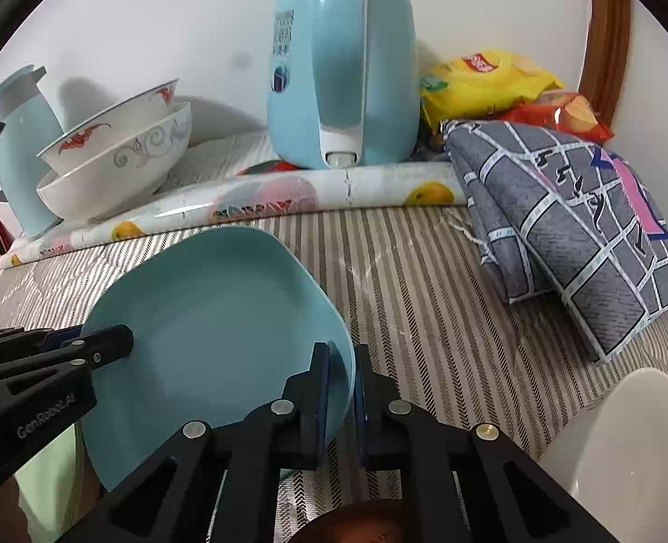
Does the gap between the lens and the point at (457, 99) exceed 10 cm? (Y/N)
Y
So how far away from us is the point at (437, 105) in this picture (cm)?
22.8 cm
distance the point at (457, 99) and the point at (437, 105)
In cm, please.
2.3 cm
I want the one farther from the camera, the point at (376, 339) or the point at (364, 248).
the point at (364, 248)
Distance from camera: which is greater, the point at (371, 156) or the point at (428, 130)?
the point at (428, 130)
